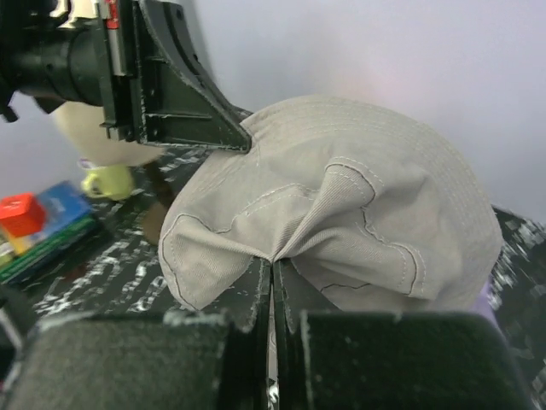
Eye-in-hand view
Measure the straight-line distance from the spot at pixel (280, 267) to the spot at pixel (176, 127). Answer in cm. Leave out the unit. Answer: 18.1
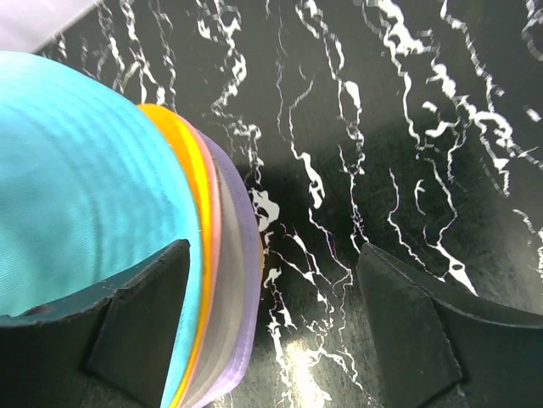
Measure the straight-line distance from the spot at pixel (394, 119) to the spot at pixel (382, 154). Answer in cm. Leave out the unit. Answer: 3.1
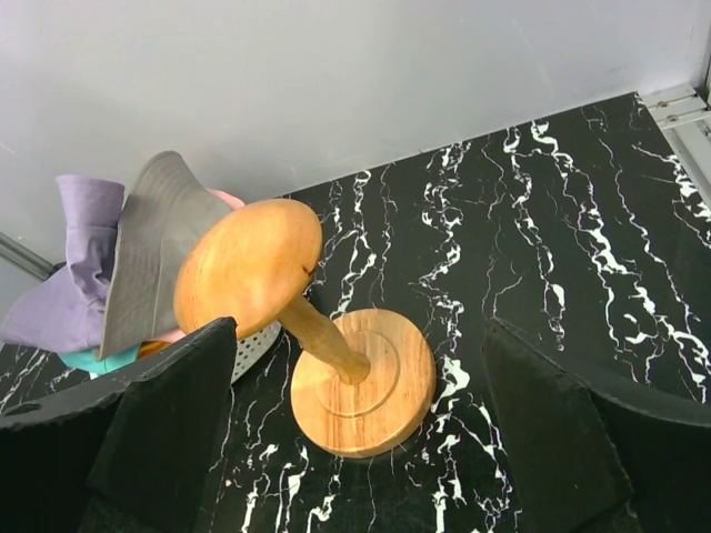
Measure the straight-line distance from the spot at pixel (659, 472) to the spot at pixel (643, 446). Answer in cm. Leave out the unit. Answer: 0.4
